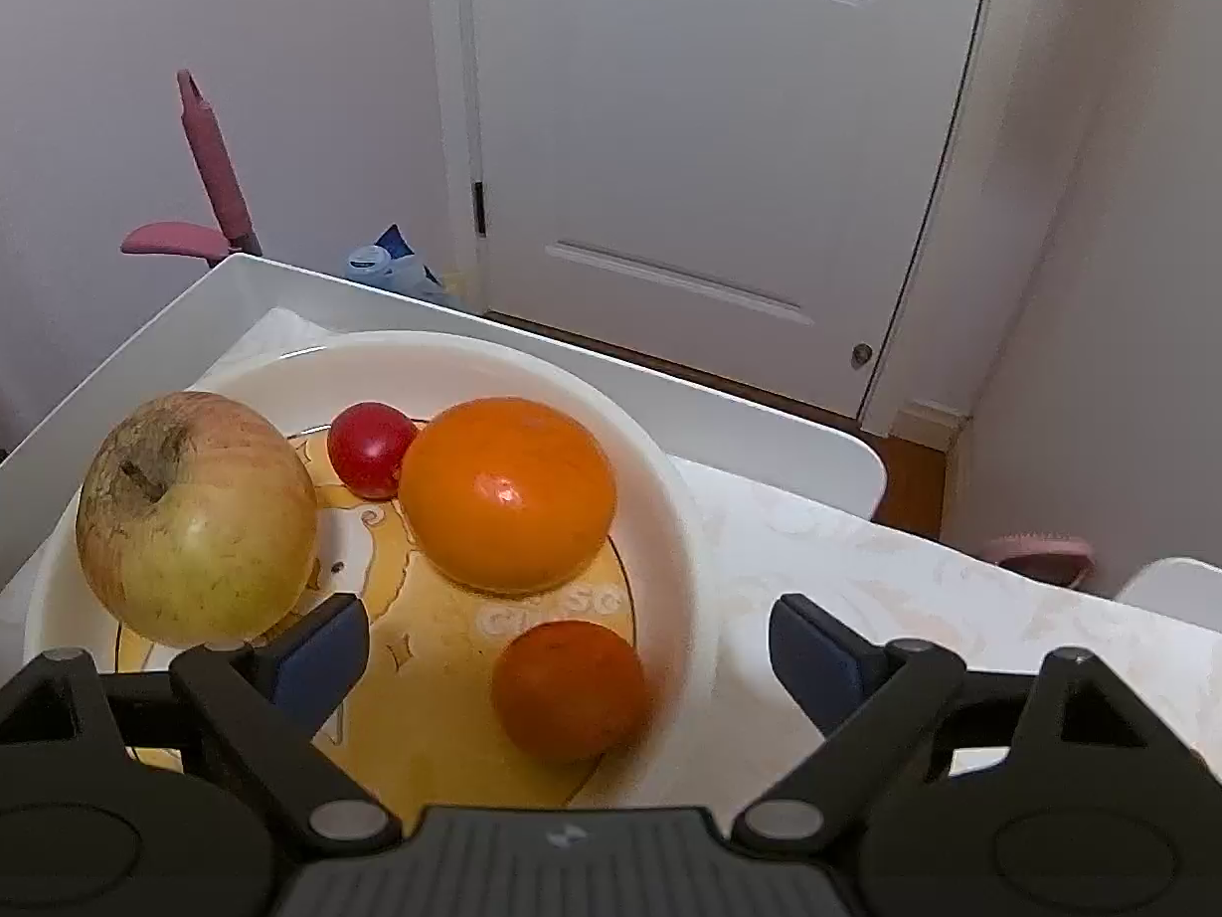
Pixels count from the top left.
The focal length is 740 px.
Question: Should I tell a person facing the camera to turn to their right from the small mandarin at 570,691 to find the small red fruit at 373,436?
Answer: yes

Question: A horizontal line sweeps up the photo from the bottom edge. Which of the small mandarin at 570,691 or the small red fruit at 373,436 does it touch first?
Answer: the small mandarin

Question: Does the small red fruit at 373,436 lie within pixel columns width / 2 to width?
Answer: no

